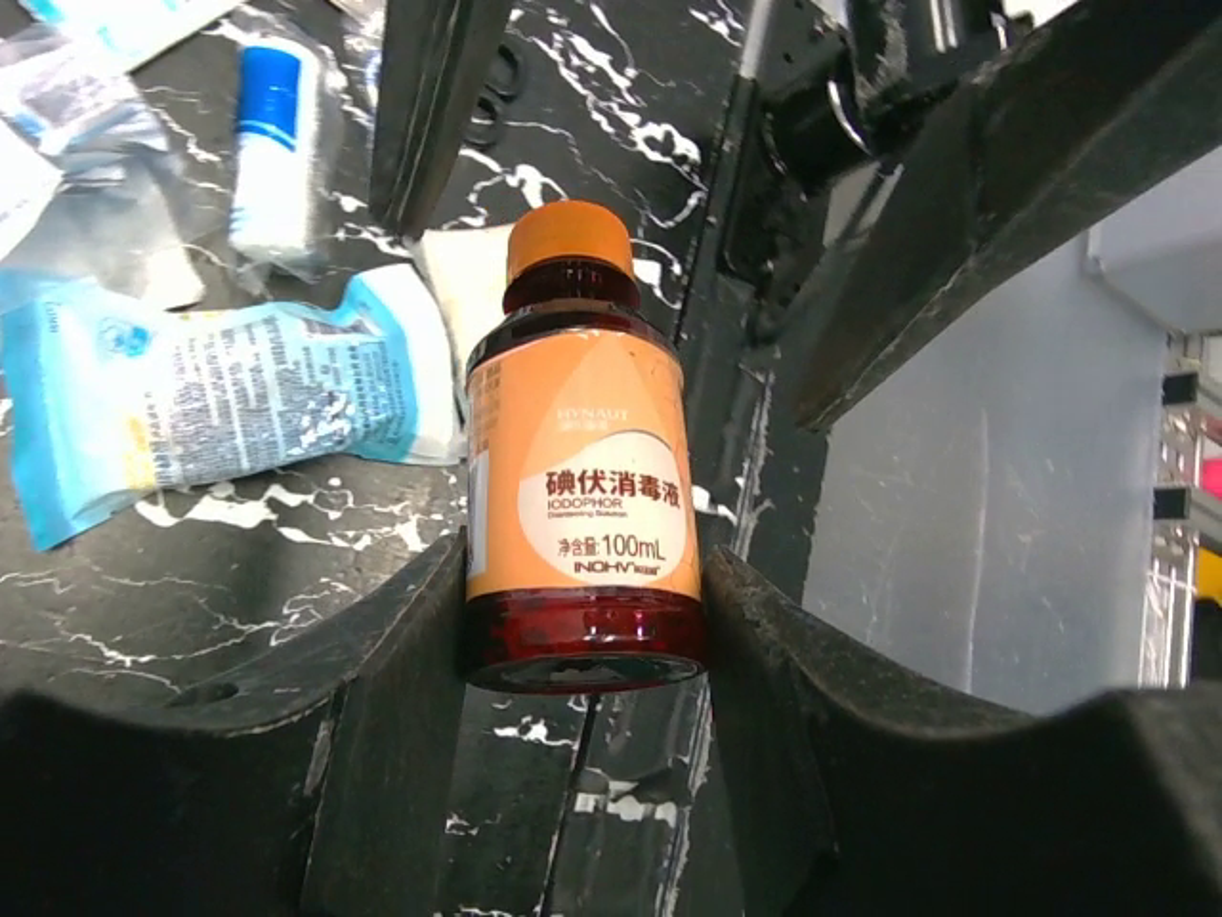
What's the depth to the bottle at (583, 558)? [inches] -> 4.7 inches, roughly.
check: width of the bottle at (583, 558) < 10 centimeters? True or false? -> True.
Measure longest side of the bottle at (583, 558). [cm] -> Probably 10.0 centimeters.
